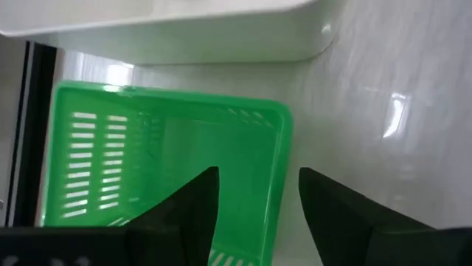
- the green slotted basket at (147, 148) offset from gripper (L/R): Left: 3 in
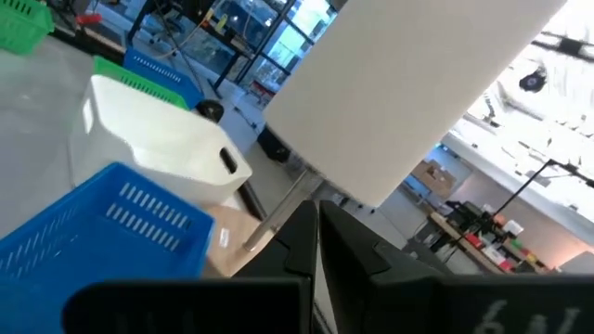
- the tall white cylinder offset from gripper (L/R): Right: 3 in
